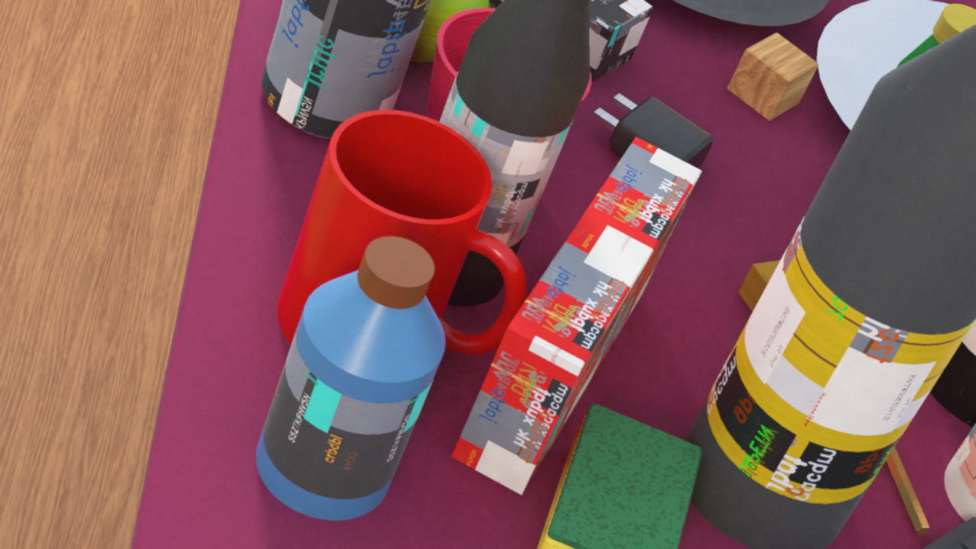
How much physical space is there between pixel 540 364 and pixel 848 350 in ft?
0.44

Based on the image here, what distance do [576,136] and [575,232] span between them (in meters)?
0.21

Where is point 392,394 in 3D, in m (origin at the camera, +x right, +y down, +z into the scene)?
(-0.040, 0.051, 0.891)

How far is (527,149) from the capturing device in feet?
3.29

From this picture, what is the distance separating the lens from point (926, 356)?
92.4cm

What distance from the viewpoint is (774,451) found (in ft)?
3.18

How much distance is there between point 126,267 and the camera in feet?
7.44

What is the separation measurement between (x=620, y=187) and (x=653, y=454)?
13.3 centimetres

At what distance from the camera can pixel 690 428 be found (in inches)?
40.94

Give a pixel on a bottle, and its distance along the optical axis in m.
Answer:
[353, 385], 0.886 m

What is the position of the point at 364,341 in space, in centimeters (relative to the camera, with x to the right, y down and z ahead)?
(-5.1, 2.8, 88.1)

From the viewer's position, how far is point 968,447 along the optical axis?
1.06 metres

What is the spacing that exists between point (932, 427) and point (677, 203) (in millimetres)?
198

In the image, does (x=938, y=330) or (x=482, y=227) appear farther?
(x=482, y=227)

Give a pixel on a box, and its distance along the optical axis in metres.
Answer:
(574, 316), 0.953 metres

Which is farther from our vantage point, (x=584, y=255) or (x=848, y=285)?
(x=584, y=255)

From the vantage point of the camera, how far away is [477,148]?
1.00 m

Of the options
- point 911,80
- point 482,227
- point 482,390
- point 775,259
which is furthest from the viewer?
point 775,259

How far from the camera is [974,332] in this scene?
3.603ft
